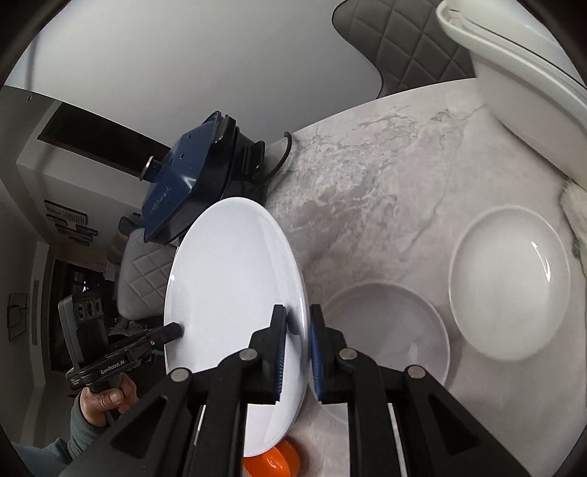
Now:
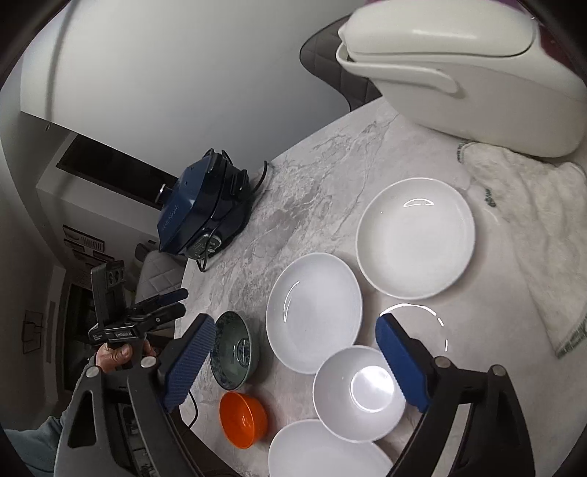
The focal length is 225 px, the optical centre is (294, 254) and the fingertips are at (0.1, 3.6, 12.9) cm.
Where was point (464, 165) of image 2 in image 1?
[560, 204]
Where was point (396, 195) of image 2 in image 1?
[499, 225]
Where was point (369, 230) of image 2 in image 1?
[467, 267]
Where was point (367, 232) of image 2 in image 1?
[464, 269]
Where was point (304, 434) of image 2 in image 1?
out of view
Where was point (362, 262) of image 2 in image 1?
[456, 309]
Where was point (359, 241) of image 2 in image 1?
[454, 279]
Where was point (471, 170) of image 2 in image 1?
[570, 215]
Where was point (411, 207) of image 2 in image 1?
[517, 247]
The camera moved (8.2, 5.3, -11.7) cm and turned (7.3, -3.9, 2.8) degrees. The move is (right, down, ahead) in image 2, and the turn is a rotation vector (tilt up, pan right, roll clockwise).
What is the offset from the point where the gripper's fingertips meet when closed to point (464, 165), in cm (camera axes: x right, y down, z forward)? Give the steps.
Match in image 1: (560, 204)
Lens distortion: too large to triangulate
Depth by eye ≈ 20.0 cm
Right of the camera ≈ 20.7 cm
Down from the camera ≈ -10.8 cm
From the fingertips = (right, down, depth) − fingertips = (20.7, -10.8, 20.0) − (0.1, 3.6, 12.9) = (20.6, -14.4, 7.1) cm
Between the fingers? no
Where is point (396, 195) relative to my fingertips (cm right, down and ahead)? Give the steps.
Match in image 1: (499, 225)
Lens distortion: too large to triangulate
Depth by eye ≈ 27.0 cm
Right of the camera ≈ 13.6 cm
Down from the camera ≈ -7.9 cm
From the fingertips = (right, down, depth) − fingertips = (13.6, -7.9, 27.0) − (0.1, 3.6, 12.9) = (13.5, -11.5, 14.1) cm
Between the fingers? no
